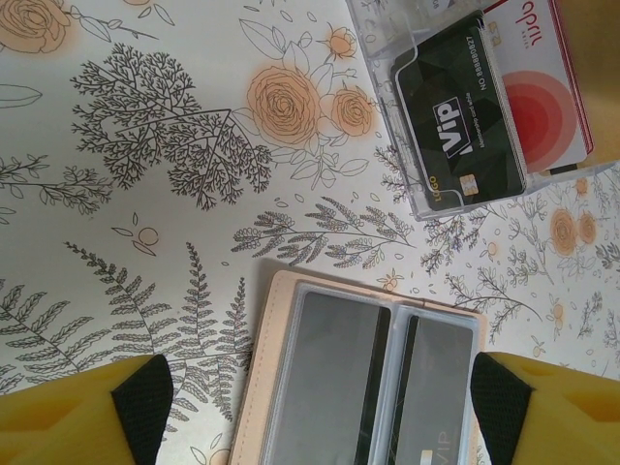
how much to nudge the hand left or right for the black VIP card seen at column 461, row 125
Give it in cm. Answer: About 7.7 cm right.
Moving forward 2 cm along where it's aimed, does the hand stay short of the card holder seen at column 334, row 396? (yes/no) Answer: yes
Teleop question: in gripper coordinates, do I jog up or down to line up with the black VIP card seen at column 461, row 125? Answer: Go up.
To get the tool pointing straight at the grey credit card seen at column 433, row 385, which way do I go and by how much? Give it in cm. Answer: Shift 6.5 cm right and 9.7 cm down.
